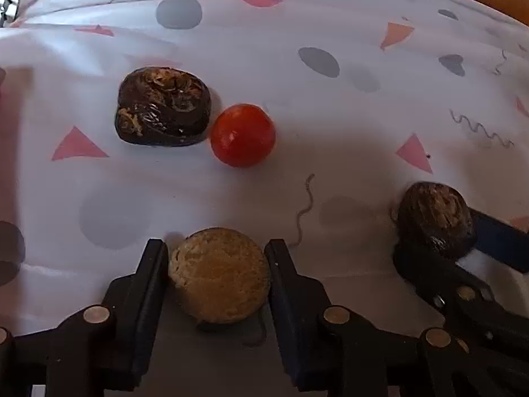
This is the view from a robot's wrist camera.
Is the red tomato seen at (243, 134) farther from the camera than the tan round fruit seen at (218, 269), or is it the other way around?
The red tomato.
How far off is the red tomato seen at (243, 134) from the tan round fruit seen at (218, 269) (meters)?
About 0.066 meters.
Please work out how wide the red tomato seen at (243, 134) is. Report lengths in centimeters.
About 2.9 centimeters.
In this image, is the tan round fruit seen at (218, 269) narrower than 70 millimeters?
Yes.
